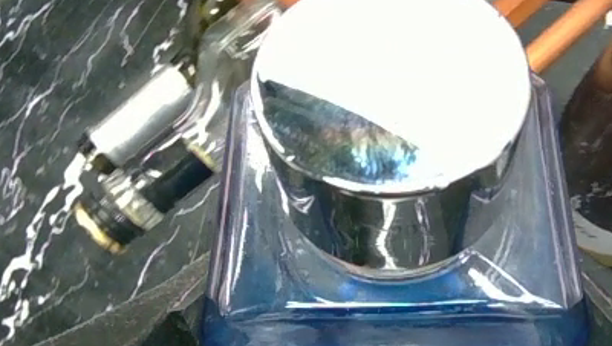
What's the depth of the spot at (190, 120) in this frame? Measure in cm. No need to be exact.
Looks like 29 centimetres.
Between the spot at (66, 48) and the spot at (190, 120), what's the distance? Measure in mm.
It's about 273 millimetres.
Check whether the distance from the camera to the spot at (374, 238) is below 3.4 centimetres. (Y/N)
N.
